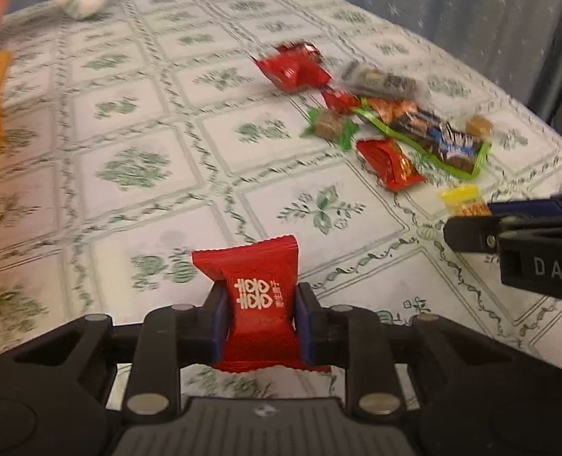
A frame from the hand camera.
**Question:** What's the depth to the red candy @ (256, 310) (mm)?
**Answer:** 141 millimetres.

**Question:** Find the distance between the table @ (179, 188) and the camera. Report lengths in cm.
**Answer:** 25.1 centimetres.

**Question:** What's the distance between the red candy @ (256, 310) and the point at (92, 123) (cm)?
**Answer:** 24.0 centimetres.

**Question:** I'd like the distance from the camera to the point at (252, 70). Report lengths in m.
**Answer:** 0.349 metres.

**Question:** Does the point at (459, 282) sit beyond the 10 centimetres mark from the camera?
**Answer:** Yes.

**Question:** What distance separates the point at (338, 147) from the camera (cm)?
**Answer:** 28.5 centimetres.

